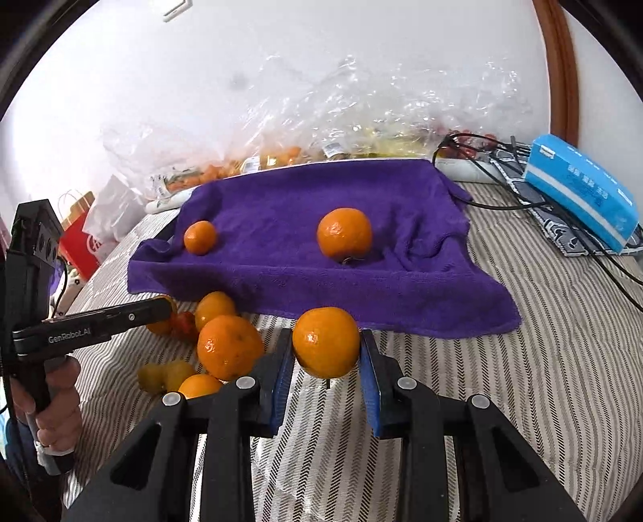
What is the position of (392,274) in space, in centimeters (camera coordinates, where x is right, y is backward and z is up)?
(3.7, -13.6, -0.1)

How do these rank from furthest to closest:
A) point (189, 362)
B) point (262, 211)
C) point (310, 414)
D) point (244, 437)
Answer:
1. point (262, 211)
2. point (189, 362)
3. point (310, 414)
4. point (244, 437)

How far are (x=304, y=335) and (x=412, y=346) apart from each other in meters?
0.075

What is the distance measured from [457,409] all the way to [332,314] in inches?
2.59

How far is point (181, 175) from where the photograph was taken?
447mm

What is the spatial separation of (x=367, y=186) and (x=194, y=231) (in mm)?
211

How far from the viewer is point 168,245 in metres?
0.266

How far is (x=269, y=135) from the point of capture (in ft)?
1.304

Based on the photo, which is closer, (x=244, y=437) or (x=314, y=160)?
(x=244, y=437)

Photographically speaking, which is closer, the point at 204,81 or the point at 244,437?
the point at 244,437

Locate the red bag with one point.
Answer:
[80, 245]

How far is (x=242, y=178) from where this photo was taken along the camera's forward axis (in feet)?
1.128

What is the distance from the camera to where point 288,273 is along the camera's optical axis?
0.155m

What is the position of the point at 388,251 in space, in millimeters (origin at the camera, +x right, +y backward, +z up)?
(50, -196, 18)

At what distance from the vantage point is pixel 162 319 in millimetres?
162

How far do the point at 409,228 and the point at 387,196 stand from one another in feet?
0.245

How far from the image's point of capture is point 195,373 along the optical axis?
140 millimetres

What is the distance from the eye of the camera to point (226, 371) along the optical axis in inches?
4.91
